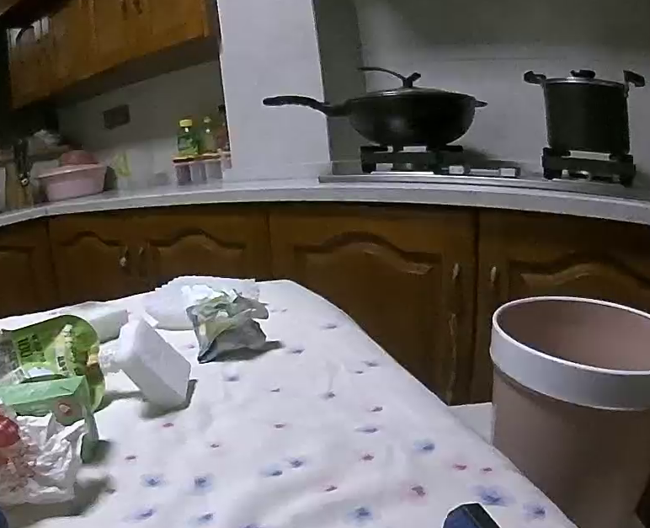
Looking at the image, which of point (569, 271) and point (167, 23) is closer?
point (569, 271)

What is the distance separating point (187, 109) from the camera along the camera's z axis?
188.2cm

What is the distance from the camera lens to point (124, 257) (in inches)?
55.18

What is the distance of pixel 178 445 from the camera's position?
308 millimetres

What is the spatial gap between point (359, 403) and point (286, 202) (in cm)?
79.7

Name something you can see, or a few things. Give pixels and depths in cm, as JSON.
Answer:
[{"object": "small crumpled green wrapper", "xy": [229, 325], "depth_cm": 45.7}, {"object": "white block", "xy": [157, 363], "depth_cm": 36.2}, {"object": "green carton", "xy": [52, 397], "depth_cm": 27.9}]

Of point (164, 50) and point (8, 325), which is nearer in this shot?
point (8, 325)

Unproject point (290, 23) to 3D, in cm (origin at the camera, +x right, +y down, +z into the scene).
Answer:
(-6.5, -67.6, 134.2)

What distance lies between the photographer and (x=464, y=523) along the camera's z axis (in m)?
0.100

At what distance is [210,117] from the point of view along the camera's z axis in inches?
72.00

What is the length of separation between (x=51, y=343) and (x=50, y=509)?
16.6 centimetres

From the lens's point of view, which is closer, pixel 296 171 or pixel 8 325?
pixel 8 325

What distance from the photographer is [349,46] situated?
146.2 cm

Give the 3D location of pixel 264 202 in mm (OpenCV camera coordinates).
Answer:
(-130, -137, 1144)

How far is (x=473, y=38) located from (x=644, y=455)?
1.282 meters

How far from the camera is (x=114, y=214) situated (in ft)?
4.632

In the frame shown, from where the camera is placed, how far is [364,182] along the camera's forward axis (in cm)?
108.3

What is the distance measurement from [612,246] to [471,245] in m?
0.265
